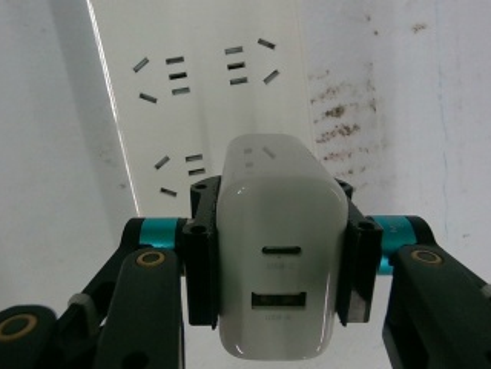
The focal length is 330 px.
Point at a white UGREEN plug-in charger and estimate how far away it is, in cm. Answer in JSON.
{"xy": [281, 200], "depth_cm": 7.5}
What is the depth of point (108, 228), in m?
0.182
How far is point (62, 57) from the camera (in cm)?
16.3
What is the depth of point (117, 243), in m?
0.184
